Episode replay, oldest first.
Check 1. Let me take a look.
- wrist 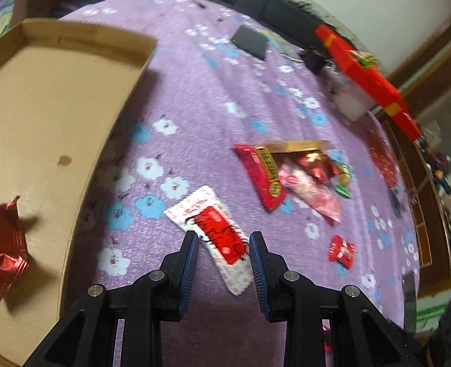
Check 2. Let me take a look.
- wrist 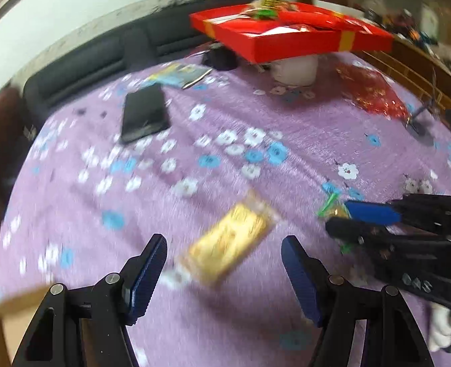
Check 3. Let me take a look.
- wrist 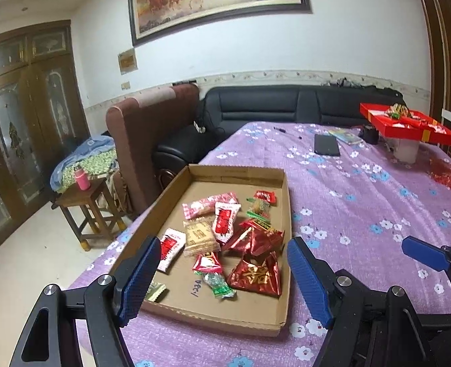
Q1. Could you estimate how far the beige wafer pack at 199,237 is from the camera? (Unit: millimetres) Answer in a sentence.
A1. The beige wafer pack at 199,237 is at a depth of 259 mm.

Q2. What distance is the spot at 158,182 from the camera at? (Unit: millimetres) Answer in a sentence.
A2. In camera coordinates, the spot at 158,182 has a depth of 1562 mm.

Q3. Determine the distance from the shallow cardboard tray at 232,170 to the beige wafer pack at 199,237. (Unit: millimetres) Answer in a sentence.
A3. The distance separating the shallow cardboard tray at 232,170 and the beige wafer pack at 199,237 is roughly 189 mm.

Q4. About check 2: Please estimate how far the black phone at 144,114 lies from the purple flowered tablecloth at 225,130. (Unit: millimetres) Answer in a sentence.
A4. The direct distance between the black phone at 144,114 and the purple flowered tablecloth at 225,130 works out to 142 mm.

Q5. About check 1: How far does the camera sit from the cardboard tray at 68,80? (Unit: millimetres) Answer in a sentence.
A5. Seen from the camera, the cardboard tray at 68,80 lies at a depth of 136 mm.

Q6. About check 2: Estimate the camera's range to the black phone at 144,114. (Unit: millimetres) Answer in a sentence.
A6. Relative to the camera, the black phone at 144,114 sits at a depth of 294 mm.

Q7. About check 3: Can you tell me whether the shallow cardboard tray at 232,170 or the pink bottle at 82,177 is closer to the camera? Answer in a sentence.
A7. When the shallow cardboard tray at 232,170 and the pink bottle at 82,177 are compared by distance to the camera, the closer is the shallow cardboard tray.

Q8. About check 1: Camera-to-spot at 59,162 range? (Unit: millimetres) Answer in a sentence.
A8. The camera depth at the spot at 59,162 is 110 mm.

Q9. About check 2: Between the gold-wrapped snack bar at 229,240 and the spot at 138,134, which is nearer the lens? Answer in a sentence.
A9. Of the spot at 138,134 and the gold-wrapped snack bar at 229,240, the shallower in depth is the gold-wrapped snack bar at 229,240.

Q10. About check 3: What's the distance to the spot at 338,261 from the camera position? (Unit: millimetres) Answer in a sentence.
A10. The spot at 338,261 is at a depth of 235 mm.

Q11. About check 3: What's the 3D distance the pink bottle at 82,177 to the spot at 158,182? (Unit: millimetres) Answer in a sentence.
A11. The segment joining the pink bottle at 82,177 and the spot at 158,182 has a length of 616 mm.

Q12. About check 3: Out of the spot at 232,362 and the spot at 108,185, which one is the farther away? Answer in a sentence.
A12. Of the spot at 232,362 and the spot at 108,185, the camera is farther from the spot at 108,185.

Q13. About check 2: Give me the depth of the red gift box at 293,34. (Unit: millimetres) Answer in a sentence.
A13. The camera's distance to the red gift box at 293,34 comes out to 158 mm.

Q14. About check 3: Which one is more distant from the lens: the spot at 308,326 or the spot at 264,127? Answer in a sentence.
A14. Of the spot at 308,326 and the spot at 264,127, the one with the larger depth is the spot at 264,127.

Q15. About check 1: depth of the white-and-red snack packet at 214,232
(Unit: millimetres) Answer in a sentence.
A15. From where the picture was taken, the white-and-red snack packet at 214,232 is about 132 mm away.

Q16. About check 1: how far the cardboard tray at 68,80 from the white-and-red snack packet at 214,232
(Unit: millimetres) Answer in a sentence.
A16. In the real scene, the cardboard tray at 68,80 and the white-and-red snack packet at 214,232 are separated by 193 mm, point to point.

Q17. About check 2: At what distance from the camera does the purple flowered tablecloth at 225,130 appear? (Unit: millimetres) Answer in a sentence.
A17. The purple flowered tablecloth at 225,130 is at a depth of 248 mm.

